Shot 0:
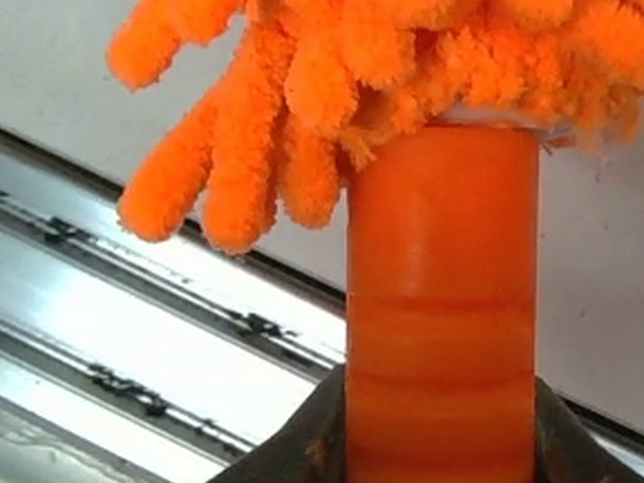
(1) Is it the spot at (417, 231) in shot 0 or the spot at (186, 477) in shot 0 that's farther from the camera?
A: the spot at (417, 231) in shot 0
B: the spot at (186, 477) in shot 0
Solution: B: the spot at (186, 477) in shot 0
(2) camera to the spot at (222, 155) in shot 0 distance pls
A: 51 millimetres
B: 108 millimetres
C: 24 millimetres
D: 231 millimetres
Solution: B: 108 millimetres
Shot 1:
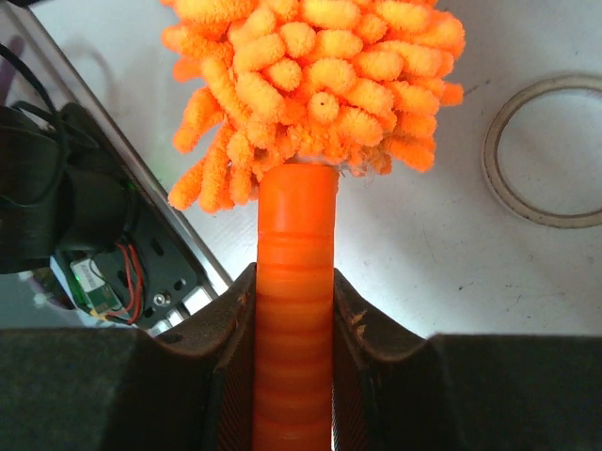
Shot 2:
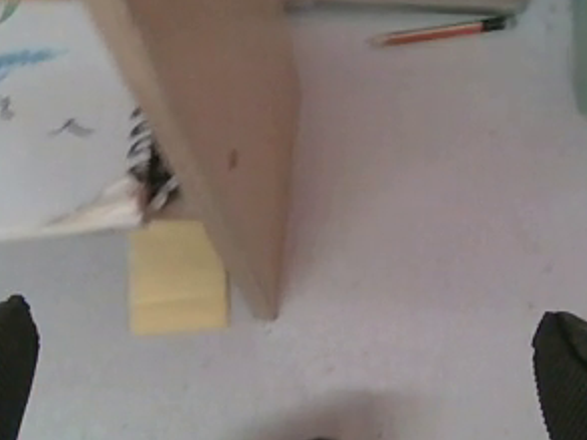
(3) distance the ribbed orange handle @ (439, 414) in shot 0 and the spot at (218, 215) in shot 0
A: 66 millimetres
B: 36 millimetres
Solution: B: 36 millimetres
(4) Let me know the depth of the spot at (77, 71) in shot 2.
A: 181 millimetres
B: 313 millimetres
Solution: B: 313 millimetres
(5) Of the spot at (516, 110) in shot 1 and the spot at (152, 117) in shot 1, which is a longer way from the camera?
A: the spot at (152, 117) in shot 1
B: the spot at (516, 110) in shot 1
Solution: A: the spot at (152, 117) in shot 1
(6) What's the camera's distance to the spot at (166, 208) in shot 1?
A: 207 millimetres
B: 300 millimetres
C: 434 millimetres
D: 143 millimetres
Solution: B: 300 millimetres
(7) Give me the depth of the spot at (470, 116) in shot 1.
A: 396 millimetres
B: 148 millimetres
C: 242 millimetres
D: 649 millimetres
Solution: C: 242 millimetres
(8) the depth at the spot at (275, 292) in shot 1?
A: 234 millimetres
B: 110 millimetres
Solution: B: 110 millimetres
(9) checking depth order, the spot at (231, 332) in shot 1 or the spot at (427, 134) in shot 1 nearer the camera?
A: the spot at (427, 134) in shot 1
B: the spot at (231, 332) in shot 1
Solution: B: the spot at (231, 332) in shot 1
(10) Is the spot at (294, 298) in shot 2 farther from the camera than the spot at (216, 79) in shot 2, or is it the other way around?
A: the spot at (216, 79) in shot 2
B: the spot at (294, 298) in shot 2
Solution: B: the spot at (294, 298) in shot 2
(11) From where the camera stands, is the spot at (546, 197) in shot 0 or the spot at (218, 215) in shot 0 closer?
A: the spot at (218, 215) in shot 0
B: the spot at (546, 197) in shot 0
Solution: A: the spot at (218, 215) in shot 0
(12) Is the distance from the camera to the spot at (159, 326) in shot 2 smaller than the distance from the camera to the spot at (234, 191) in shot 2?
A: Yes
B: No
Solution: B: No
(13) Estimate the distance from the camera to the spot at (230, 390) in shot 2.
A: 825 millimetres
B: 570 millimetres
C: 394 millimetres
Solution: C: 394 millimetres
